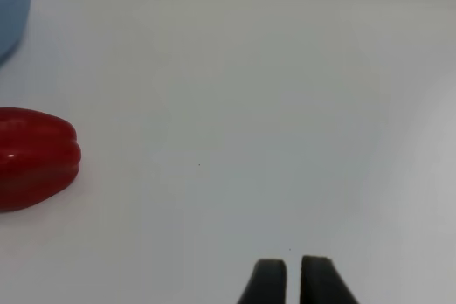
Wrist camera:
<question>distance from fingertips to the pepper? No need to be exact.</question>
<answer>13 inches</answer>
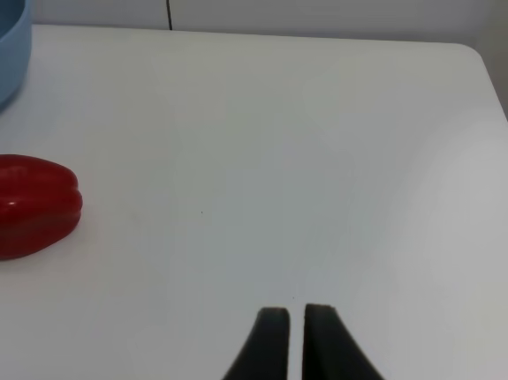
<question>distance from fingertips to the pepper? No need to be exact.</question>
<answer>13 inches</answer>
